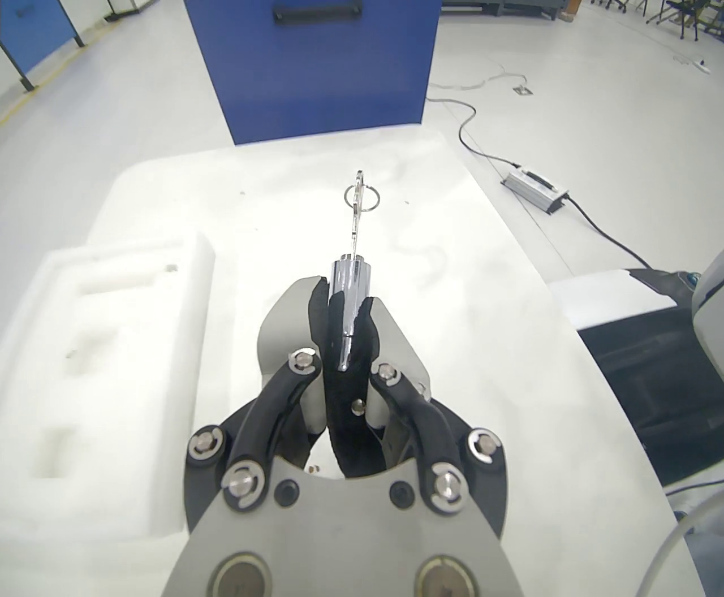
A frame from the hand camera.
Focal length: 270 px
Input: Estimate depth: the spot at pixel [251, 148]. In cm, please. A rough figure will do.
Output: I'd say 49 cm.
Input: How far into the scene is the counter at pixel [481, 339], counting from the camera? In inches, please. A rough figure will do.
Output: About 11 in from the camera.
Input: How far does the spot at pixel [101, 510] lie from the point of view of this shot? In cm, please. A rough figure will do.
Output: 18 cm from the camera.
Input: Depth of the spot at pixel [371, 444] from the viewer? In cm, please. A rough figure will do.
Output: 10 cm.
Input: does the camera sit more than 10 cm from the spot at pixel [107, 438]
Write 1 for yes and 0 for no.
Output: 1
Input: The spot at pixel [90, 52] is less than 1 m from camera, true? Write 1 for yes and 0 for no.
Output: 0
